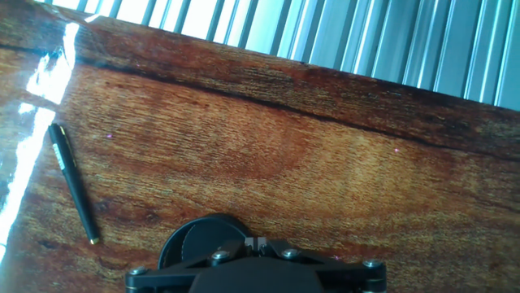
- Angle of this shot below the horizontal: 83 deg
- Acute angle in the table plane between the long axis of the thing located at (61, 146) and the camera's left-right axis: 69 deg
